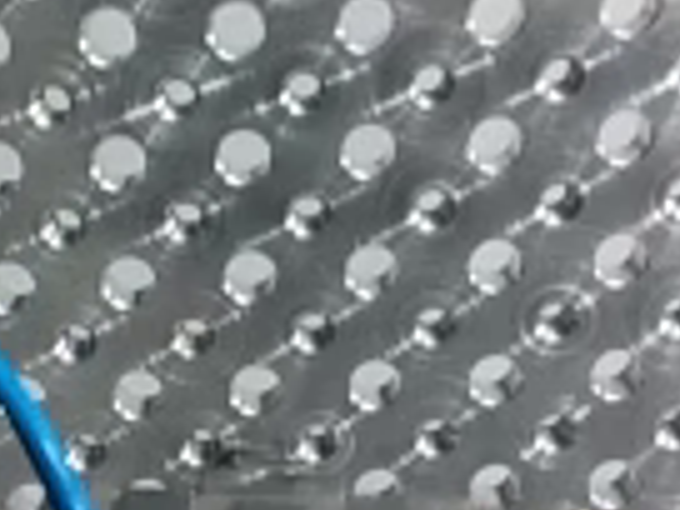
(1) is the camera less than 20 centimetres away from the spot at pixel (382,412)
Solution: No.
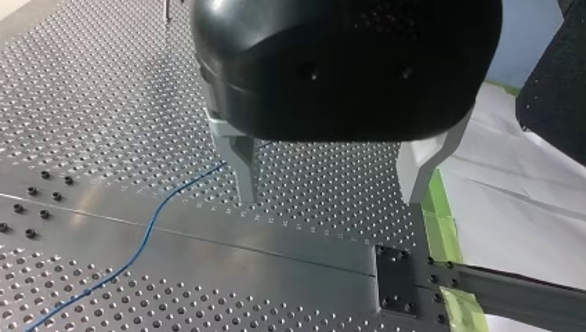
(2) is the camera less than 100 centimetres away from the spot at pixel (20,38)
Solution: Yes.
